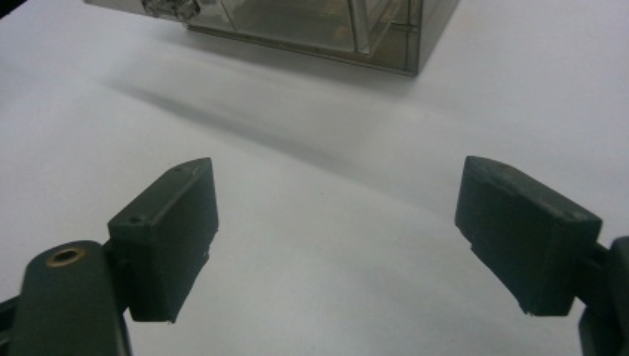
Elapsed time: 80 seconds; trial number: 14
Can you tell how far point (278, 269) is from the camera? roughly 17.3 centimeters
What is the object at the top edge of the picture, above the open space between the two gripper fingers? A smoky transparent plastic box
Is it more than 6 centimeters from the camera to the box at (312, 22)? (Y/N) Y
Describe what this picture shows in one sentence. Two dark gripper fingers are spread open above a plain white surface, with part of a smoky transparent plastic box at the top.
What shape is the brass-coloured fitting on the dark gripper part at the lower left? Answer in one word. Round
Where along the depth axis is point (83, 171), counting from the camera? roughly 24.3 centimeters
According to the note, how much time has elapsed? 80 seconds
